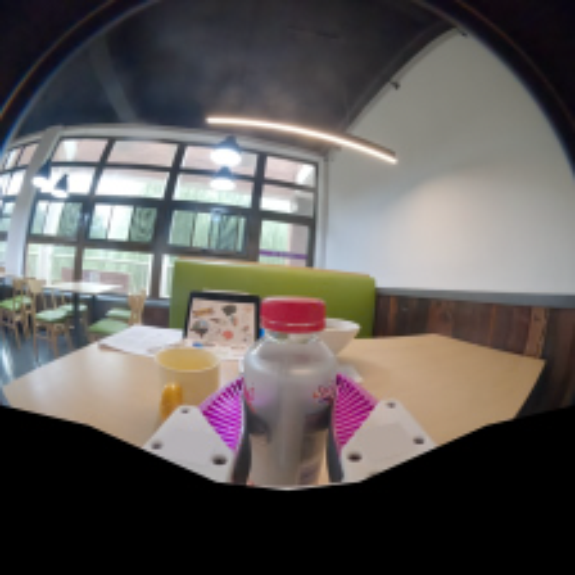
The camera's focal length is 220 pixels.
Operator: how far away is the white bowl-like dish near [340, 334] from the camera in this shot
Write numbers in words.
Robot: Forty-nine centimetres.
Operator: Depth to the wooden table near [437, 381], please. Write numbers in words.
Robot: Thirty-eight centimetres.
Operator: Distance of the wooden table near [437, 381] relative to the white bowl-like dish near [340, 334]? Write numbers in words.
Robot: Twenty-six centimetres.
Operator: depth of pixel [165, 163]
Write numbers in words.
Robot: Two hundred sixty-four centimetres.
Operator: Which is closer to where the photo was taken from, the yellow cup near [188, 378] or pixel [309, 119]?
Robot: The yellow cup near [188, 378].
